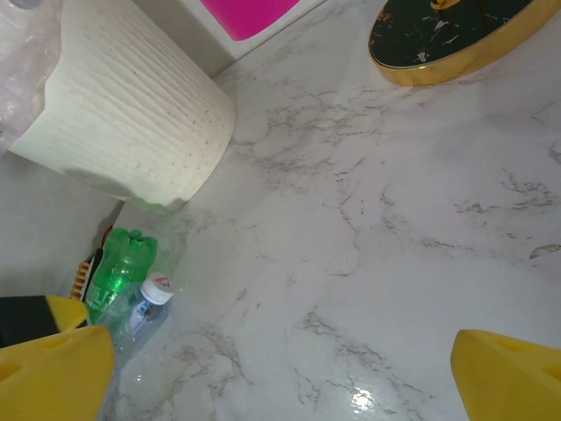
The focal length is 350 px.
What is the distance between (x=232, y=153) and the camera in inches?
18.07

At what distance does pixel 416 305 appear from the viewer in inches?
7.79

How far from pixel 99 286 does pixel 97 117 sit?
0.639 feet

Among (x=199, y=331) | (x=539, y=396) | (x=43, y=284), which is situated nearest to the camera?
(x=539, y=396)

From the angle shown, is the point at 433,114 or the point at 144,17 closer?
the point at 433,114

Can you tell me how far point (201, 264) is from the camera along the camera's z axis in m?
0.382

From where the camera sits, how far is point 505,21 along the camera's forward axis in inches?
8.88

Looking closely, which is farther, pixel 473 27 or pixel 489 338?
pixel 473 27

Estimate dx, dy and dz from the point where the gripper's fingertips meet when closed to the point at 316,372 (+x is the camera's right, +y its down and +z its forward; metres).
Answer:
(0.023, 0.067, 0.129)

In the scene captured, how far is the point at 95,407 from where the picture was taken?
0.286 feet

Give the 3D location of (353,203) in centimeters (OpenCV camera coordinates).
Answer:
(5.7, -0.8, 26.9)

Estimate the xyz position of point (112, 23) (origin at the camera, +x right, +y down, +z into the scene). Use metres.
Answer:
(-0.182, -0.206, 0.371)

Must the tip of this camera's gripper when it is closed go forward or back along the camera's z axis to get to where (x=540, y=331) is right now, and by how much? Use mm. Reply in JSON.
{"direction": "forward", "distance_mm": 61}

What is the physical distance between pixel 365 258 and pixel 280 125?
0.731 ft

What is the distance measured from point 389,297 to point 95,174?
0.384 metres

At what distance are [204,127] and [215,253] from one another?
17.6 centimetres

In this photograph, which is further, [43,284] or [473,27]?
[43,284]

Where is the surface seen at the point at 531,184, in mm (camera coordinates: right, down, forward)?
(137, -16, 186)

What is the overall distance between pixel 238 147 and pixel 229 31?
0.910 feet

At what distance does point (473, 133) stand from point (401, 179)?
5.4 centimetres

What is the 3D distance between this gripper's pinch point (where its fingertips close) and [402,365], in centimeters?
12.5

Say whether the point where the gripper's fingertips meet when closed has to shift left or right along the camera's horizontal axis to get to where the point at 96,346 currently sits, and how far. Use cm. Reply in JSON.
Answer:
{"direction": "left", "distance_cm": 4.7}

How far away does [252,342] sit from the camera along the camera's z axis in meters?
0.273

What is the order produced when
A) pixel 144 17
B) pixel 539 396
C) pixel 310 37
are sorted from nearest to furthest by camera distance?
1. pixel 539 396
2. pixel 144 17
3. pixel 310 37

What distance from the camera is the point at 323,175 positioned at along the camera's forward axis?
310 millimetres

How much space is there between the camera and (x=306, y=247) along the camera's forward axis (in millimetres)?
282

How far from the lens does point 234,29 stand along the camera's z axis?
17.2 centimetres
